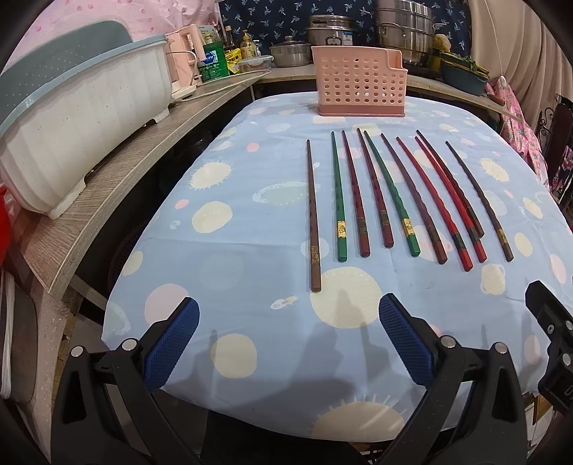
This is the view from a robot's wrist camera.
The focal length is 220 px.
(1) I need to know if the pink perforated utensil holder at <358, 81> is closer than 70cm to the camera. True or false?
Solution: true
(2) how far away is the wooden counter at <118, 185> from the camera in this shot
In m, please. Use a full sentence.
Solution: The estimated depth of the wooden counter at <118, 185> from the camera is 0.199m.
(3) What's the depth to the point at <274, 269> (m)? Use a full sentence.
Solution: Relative to the camera, the point at <274, 269> sits at a depth of 0.181m.
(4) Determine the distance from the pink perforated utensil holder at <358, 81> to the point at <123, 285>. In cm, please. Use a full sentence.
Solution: In the real scene, the pink perforated utensil holder at <358, 81> and the point at <123, 285> are separated by 48.3cm, point to point.
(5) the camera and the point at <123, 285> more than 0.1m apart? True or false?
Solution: true
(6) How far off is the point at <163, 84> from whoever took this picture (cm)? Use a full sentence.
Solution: The point at <163, 84> has a depth from the camera of 31.1cm.
